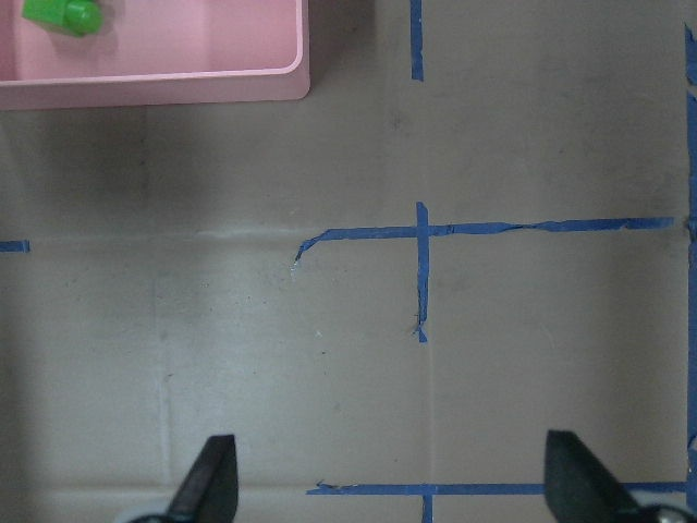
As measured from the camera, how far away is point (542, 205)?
0.452m

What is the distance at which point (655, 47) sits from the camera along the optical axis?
1.435 feet

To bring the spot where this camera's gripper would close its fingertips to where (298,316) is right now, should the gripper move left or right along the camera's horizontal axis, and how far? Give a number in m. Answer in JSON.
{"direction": "left", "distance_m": 0.060}

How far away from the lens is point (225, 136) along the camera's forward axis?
0.465 metres

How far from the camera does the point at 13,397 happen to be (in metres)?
0.492

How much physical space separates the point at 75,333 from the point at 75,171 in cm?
15.4

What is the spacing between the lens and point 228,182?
467 millimetres

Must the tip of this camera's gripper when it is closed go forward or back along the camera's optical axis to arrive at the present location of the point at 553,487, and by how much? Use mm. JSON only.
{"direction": "back", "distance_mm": 21}

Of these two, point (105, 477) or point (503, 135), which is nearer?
point (503, 135)

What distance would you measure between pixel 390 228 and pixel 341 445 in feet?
0.682

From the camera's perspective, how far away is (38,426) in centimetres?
49.2

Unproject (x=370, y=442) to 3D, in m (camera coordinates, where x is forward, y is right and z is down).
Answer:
(0.473, 0.019, 0.169)

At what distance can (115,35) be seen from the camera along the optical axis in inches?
18.26

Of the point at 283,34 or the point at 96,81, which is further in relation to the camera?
the point at 283,34

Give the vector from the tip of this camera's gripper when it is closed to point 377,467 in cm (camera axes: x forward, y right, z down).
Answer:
(31.4, 1.3, 13.6)

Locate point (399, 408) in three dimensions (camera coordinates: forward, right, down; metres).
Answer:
(0.470, 0.045, 0.136)

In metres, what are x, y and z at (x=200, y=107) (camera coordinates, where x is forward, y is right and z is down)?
(0.465, -0.137, -0.141)

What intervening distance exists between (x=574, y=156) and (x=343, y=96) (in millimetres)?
212

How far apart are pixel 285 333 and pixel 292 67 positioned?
236mm

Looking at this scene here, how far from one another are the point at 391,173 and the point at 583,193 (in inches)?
6.71

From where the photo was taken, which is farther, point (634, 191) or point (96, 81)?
point (634, 191)

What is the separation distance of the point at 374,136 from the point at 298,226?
0.347 feet

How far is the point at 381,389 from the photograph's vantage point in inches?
18.50

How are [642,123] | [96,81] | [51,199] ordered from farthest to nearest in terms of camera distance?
[51,199] → [642,123] → [96,81]

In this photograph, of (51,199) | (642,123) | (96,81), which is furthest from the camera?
(51,199)

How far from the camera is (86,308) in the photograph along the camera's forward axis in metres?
0.482

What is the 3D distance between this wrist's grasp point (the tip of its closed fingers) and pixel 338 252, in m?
0.313
